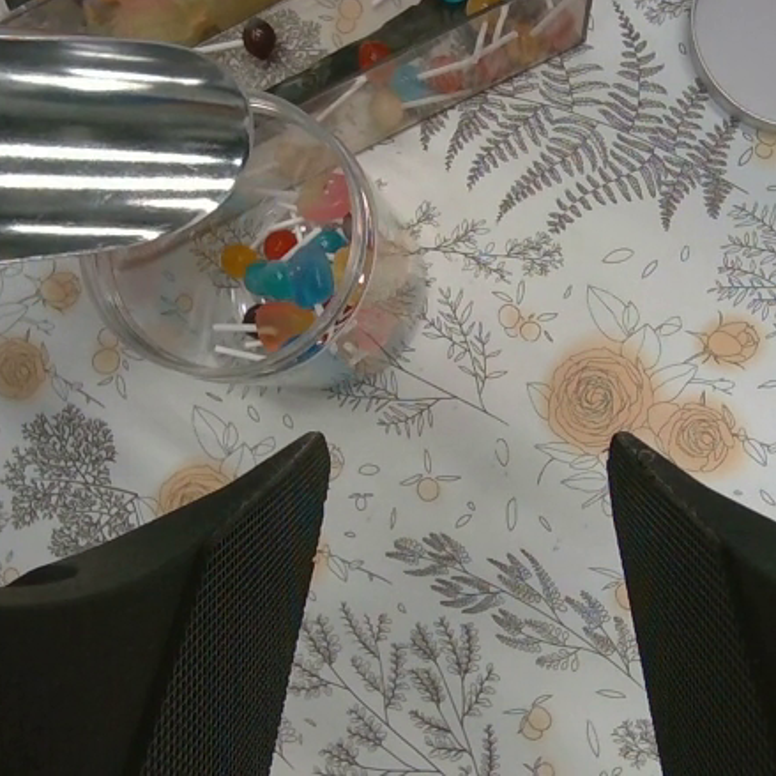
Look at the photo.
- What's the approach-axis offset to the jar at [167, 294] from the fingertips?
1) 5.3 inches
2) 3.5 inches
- 1) 5.3 inches
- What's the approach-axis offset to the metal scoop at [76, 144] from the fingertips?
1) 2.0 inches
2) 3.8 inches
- 1) 2.0 inches
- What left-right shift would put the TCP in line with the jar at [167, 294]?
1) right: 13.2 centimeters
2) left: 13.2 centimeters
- 2) left: 13.2 centimeters
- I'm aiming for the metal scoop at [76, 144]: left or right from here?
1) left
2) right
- 1) left
